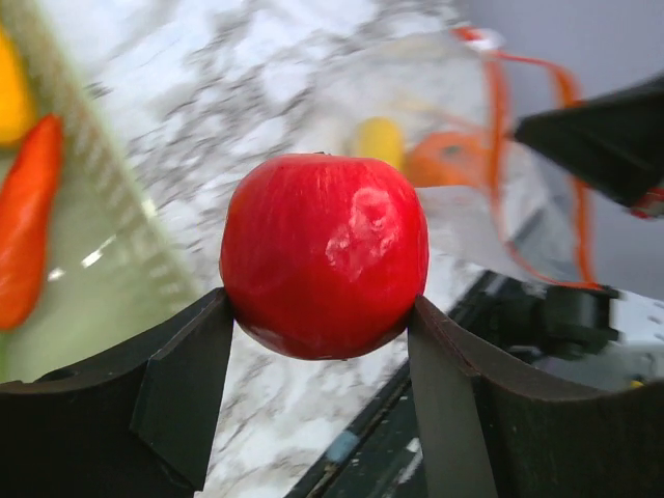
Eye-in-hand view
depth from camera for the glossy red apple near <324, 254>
Approximately 117 millimeters.
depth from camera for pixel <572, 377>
Approximately 642 millimeters.
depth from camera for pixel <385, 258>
Approximately 121 millimeters.
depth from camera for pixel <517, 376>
Approximately 75 millimeters.
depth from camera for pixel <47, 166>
Approximately 265 millimeters.
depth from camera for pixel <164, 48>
Approximately 361 millimeters.
